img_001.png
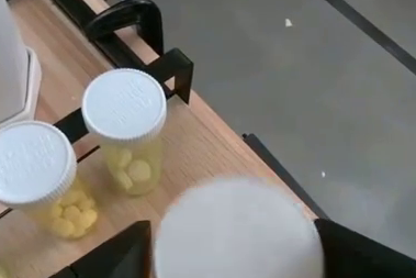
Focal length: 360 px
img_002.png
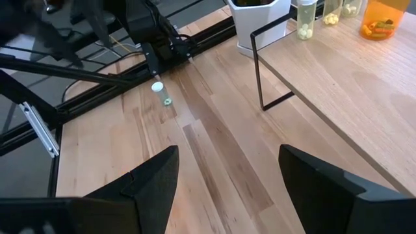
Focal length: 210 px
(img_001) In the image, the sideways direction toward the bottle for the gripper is left.
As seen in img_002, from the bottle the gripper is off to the left.
